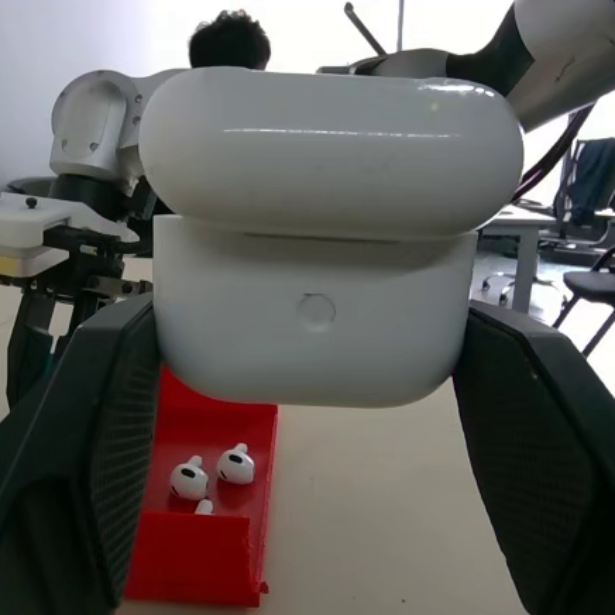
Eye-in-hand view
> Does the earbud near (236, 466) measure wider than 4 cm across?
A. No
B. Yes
A.
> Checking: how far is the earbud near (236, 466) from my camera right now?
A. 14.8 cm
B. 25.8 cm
B.
